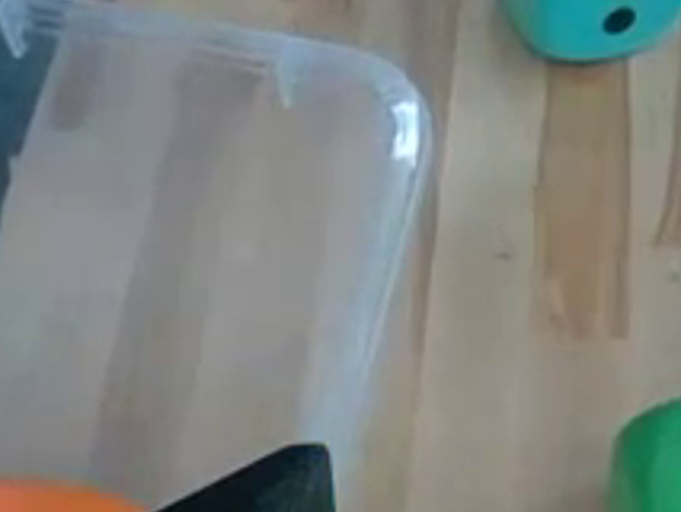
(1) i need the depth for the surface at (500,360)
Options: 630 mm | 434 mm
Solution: 434 mm
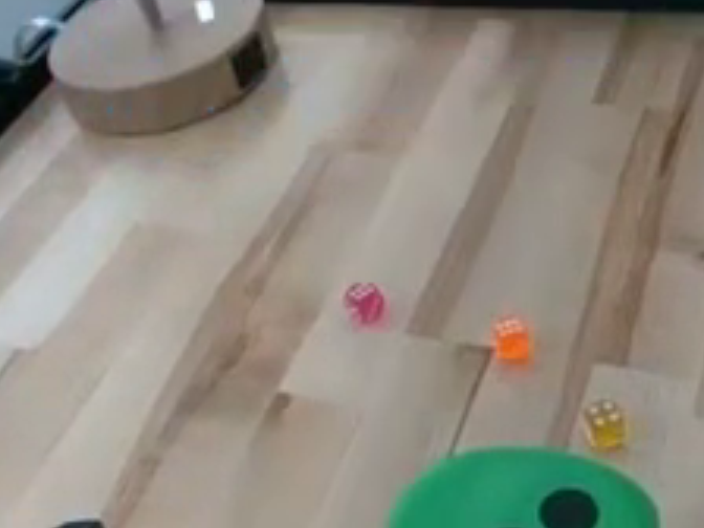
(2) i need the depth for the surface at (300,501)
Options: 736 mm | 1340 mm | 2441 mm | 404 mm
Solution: 404 mm
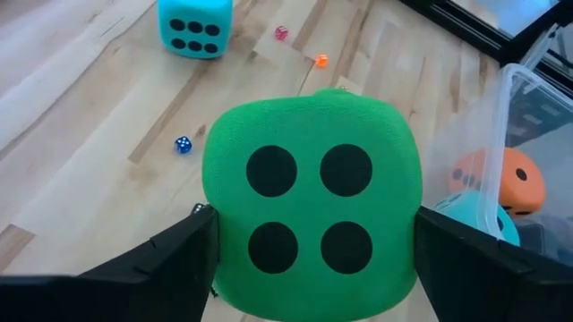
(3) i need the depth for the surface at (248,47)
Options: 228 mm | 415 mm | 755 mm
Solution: 415 mm
